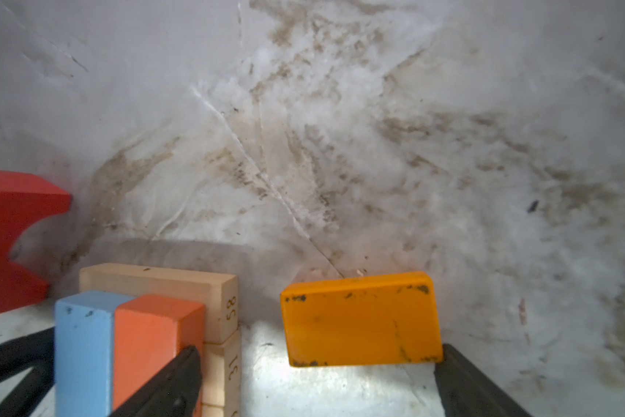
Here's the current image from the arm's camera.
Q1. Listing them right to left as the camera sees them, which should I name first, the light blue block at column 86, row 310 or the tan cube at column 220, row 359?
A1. The tan cube.

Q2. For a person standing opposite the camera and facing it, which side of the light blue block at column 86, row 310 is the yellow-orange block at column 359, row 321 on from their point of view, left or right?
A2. Left.

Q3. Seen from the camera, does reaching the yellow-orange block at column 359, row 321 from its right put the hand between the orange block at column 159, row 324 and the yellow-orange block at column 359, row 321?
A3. No.

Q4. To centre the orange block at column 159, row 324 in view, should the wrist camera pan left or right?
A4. Left.

